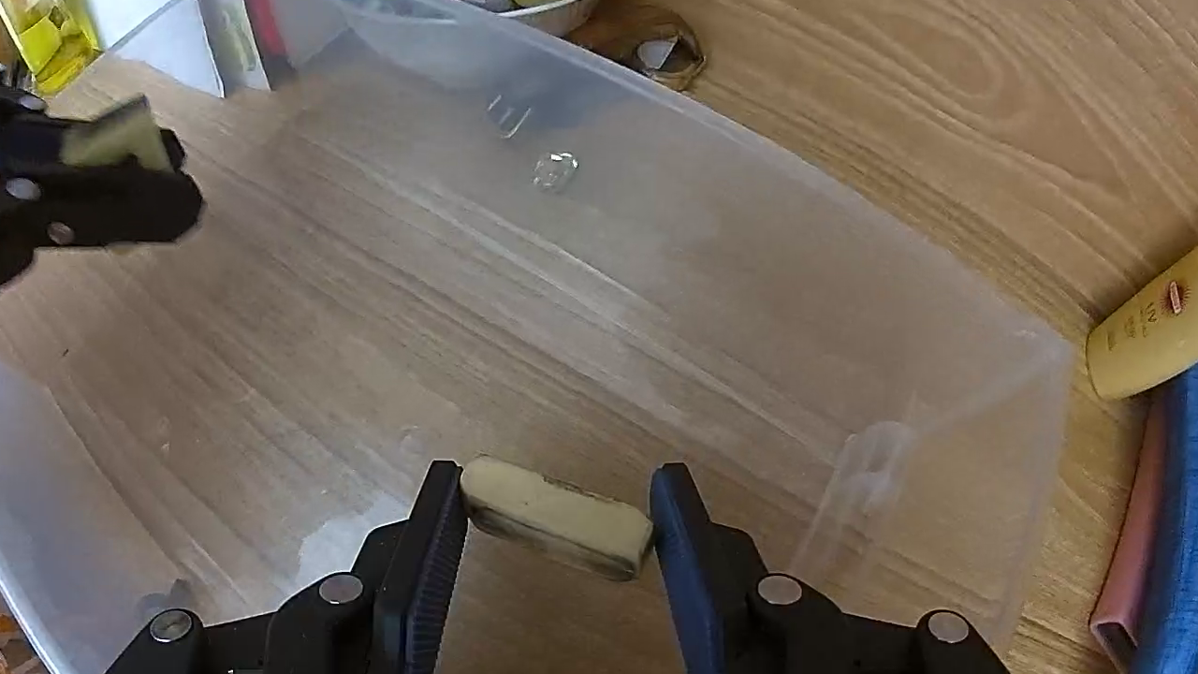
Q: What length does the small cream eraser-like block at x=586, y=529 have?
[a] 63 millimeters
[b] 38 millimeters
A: b
